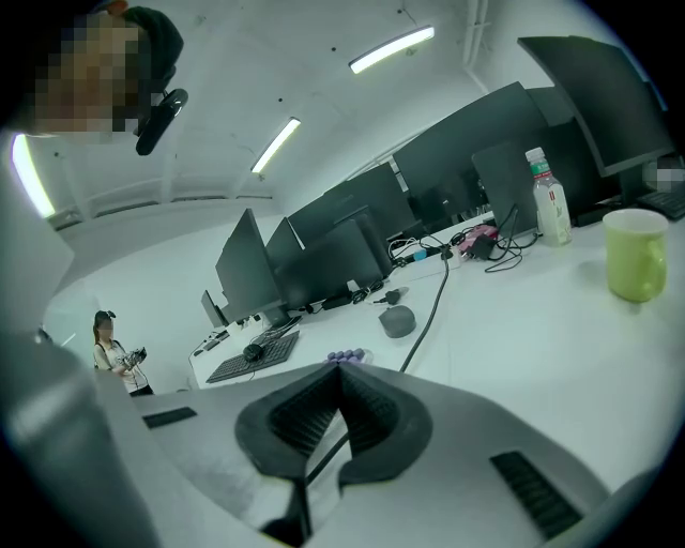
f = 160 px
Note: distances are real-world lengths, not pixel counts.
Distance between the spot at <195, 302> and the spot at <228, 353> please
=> 221 cm
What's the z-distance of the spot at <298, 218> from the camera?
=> 73 cm
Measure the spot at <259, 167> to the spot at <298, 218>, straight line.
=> 254 cm
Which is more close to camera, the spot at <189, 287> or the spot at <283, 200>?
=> the spot at <189, 287>
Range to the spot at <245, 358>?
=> 43 cm
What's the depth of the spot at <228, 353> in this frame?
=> 67 cm
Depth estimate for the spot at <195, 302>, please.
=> 203 cm
